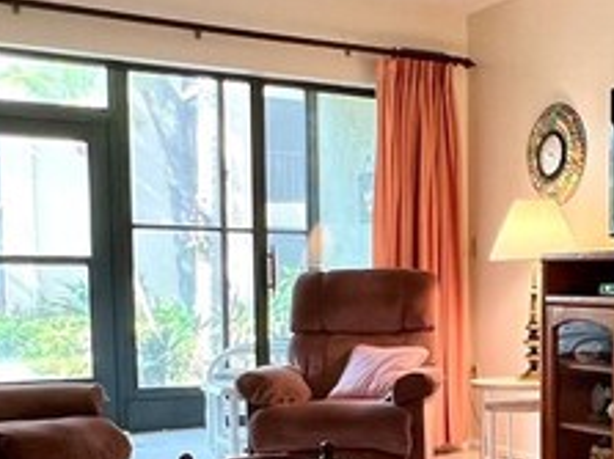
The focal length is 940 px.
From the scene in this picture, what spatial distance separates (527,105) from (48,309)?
270cm

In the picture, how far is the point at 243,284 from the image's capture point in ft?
17.4

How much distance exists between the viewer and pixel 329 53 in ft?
17.2

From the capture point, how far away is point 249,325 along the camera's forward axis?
5.27m

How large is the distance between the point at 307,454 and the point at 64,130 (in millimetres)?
2633

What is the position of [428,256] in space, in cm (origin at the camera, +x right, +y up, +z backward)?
(69, -16, -525)

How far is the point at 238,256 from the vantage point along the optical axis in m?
5.30

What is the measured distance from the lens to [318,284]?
15.3 feet

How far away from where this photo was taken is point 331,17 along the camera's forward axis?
5.23 m

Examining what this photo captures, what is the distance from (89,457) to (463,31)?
131 inches

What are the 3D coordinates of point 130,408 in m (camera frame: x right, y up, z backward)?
(-0.92, -0.96, -5.06)

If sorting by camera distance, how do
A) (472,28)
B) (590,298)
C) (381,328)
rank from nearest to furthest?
(590,298) < (381,328) < (472,28)

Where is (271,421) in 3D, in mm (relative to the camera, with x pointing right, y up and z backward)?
(-142, -801, -3870)

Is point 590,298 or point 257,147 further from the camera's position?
point 257,147

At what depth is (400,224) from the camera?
523 cm

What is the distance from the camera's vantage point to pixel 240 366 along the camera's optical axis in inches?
206

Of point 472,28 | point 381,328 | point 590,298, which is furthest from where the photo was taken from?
point 472,28

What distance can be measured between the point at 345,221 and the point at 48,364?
178 cm

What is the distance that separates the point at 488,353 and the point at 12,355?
8.33 feet

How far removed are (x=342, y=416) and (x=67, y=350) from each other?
176 centimetres

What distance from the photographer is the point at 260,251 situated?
208 inches

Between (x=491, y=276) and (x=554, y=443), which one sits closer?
(x=554, y=443)
